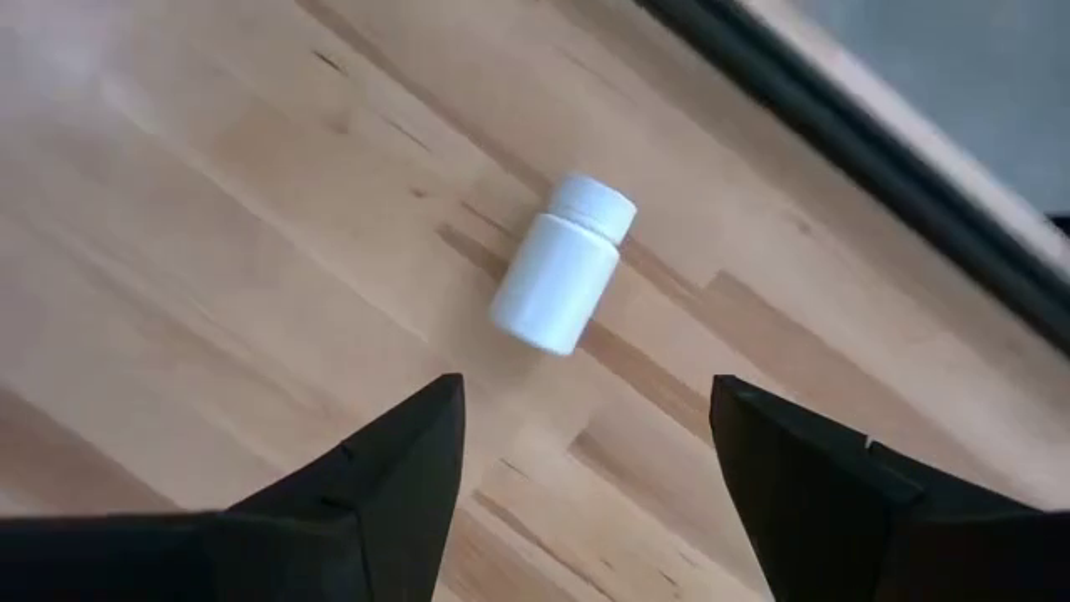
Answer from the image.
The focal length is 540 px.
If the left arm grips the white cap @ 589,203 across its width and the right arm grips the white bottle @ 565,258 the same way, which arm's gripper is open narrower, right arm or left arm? left arm
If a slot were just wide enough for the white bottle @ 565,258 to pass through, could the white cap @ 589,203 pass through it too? yes
